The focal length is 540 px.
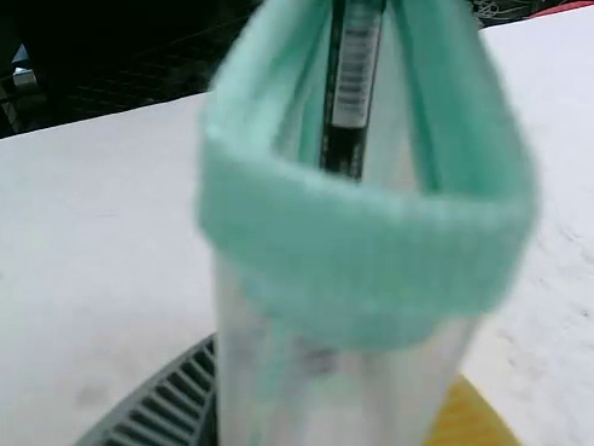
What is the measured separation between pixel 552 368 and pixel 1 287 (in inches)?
12.16

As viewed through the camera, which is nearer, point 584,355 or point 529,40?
point 584,355

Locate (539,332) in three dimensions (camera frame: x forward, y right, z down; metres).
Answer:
(0.286, 0.126, 0.057)

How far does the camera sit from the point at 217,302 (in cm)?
30.8

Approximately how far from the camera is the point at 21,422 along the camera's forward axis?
25.8 centimetres

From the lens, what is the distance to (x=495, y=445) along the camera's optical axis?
0.306 ft

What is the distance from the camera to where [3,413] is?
26.2 cm

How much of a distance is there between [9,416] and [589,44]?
21.97 inches

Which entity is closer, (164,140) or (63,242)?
(63,242)

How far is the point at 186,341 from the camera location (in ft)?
0.95

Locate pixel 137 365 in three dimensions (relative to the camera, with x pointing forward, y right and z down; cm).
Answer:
(27.9, -8.3, 7.4)

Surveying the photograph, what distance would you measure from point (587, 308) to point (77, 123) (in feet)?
1.30

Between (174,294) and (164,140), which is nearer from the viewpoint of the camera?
(174,294)

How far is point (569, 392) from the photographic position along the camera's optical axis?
26.0cm

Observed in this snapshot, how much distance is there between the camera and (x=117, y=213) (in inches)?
14.55

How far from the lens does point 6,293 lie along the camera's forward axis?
1.051ft

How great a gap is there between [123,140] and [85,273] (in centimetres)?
14.4
